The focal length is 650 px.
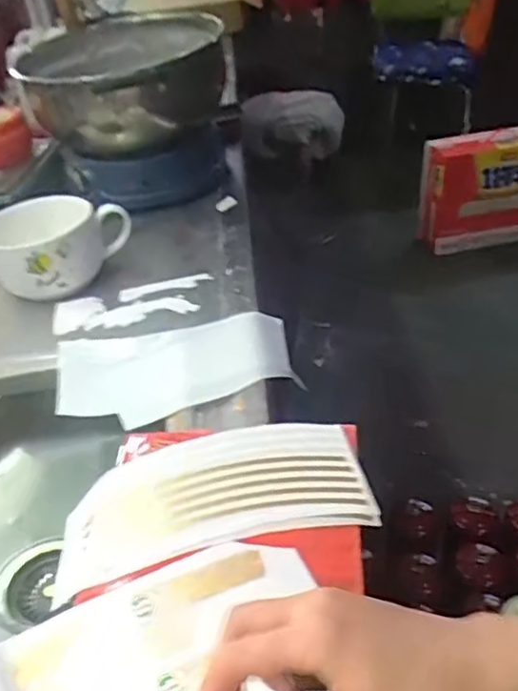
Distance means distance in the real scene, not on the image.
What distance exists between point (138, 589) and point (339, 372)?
1.470 meters

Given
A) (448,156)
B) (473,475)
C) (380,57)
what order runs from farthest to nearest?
(380,57) → (448,156) → (473,475)

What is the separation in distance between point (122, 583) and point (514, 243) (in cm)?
243.8

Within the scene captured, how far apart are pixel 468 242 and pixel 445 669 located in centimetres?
235.4

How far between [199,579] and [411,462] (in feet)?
3.630

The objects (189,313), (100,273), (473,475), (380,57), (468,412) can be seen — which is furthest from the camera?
(380,57)

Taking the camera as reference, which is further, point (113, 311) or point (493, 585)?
point (493, 585)

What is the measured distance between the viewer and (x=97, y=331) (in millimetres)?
797

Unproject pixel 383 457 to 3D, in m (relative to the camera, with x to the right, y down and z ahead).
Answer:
(0.288, 0.261, 1.491)

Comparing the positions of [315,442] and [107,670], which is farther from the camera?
[315,442]

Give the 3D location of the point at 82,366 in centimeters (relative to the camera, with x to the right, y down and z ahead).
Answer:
(-20.3, 2.5, 75.5)

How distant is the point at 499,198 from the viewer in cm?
244.9

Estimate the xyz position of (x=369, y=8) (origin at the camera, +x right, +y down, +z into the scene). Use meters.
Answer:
(0.380, -1.148, 2.293)

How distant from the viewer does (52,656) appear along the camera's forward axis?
452 millimetres

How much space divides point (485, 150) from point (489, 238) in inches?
13.14

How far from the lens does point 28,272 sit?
32.76 inches

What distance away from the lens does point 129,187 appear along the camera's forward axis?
103.9 centimetres

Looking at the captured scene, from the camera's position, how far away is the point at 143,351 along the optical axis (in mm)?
757

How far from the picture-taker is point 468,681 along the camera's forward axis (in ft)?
0.992

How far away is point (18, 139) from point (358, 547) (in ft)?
2.756

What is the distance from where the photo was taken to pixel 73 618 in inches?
18.80

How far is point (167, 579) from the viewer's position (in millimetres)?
496

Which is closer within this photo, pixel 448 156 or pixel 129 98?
pixel 129 98
